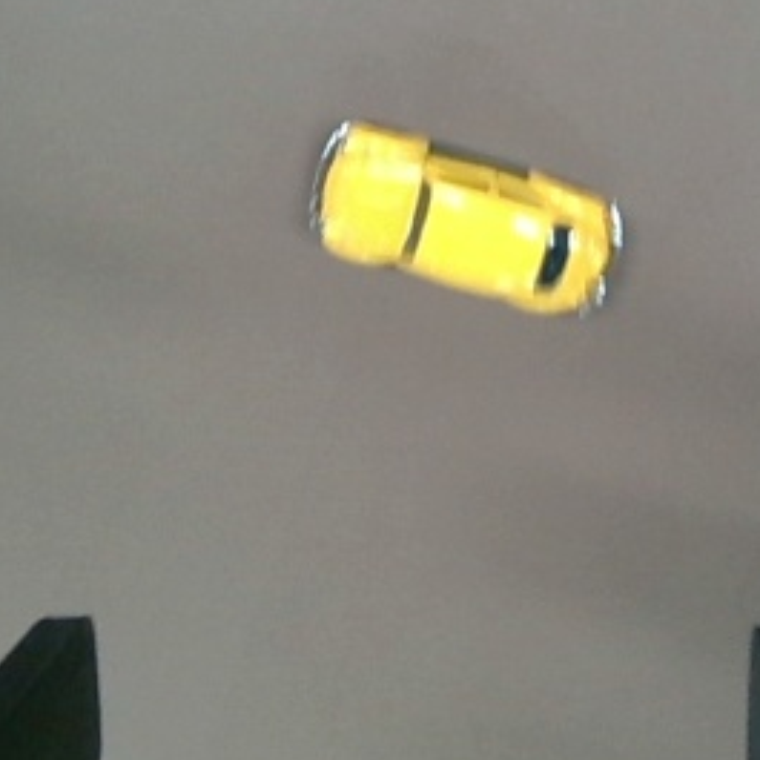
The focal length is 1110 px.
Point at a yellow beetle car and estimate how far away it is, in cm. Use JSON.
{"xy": [477, 225], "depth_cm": 38.3}
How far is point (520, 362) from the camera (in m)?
0.429
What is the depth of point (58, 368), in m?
0.438
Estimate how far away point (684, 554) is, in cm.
44.0
